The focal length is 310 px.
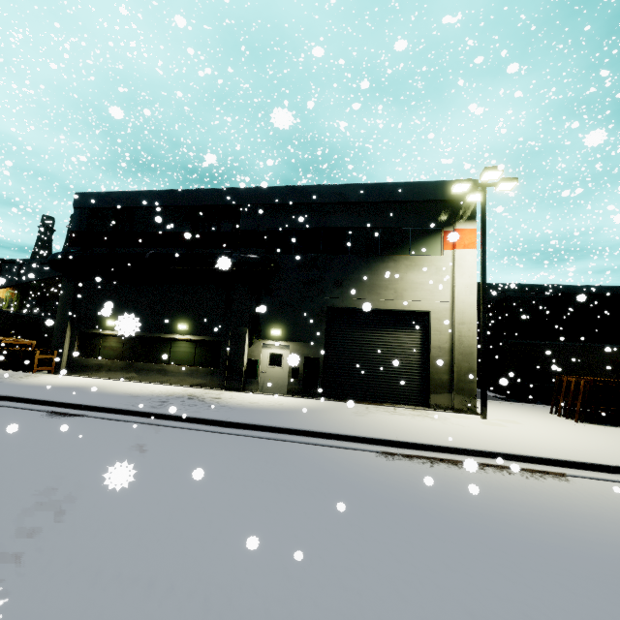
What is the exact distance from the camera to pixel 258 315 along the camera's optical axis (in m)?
16.2

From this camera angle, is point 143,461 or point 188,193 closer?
point 143,461

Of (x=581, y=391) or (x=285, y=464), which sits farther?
(x=581, y=391)

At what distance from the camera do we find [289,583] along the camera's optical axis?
3.42 m

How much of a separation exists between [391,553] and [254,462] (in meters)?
3.66

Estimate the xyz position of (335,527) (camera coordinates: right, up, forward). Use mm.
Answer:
(376, -3184, 4539)

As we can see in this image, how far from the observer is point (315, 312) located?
15789 millimetres

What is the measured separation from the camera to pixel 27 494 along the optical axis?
490cm

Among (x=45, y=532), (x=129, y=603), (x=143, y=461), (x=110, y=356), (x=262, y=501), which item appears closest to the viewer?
(x=129, y=603)

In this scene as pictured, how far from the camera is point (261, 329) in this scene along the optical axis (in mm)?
16141

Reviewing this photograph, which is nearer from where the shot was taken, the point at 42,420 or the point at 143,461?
the point at 143,461

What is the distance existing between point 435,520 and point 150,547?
4.11 meters

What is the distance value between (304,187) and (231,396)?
36.7 feet

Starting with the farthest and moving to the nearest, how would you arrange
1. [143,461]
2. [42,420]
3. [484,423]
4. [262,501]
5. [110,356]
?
[110,356] → [484,423] → [42,420] → [143,461] → [262,501]

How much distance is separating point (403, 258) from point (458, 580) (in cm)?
1339

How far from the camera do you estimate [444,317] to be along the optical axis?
14.7m

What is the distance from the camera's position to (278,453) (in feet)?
24.6

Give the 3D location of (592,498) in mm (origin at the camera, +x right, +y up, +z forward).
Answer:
(5604, -3739, 6152)

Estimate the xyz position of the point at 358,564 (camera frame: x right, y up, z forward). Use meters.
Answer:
(0.60, -3.10, 3.78)

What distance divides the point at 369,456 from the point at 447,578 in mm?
4119

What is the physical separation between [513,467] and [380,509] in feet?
7.38

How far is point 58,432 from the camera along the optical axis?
802 centimetres

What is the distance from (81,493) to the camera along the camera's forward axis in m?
5.05
